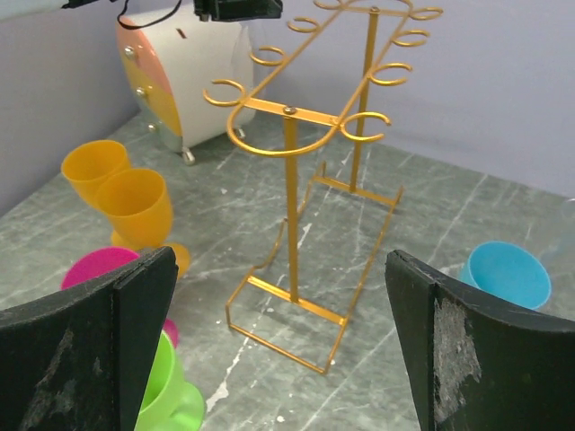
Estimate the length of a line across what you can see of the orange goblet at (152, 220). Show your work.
True size ≈ 7.2 cm
Opposite edges: (127, 240), (172, 206)
Size in pixels = sqrt((172 - 127)^2 + (240 - 206)^2) = 56 px
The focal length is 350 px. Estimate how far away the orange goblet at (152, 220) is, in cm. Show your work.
Distance = focal length * true size / size in pixels = 350 * 7.2 / 56 = 45.0 cm
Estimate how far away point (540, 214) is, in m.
0.646
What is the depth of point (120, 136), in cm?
77.8
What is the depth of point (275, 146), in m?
0.763
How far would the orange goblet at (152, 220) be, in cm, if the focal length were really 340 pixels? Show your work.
Distance = focal length * true size / size in pixels = 340 * 7.2 / 56 = 43.7 cm
